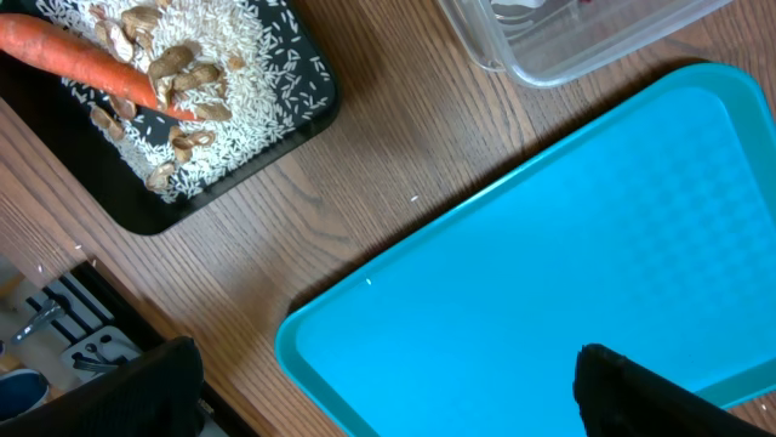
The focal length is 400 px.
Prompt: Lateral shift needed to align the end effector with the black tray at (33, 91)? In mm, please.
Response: Left 249 mm

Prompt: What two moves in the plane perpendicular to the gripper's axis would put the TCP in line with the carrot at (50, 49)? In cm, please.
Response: Left 21.5 cm, then up 6.1 cm

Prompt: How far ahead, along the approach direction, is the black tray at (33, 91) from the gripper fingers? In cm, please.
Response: 21.3 cm

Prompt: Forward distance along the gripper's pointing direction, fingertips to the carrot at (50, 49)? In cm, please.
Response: 19.8 cm

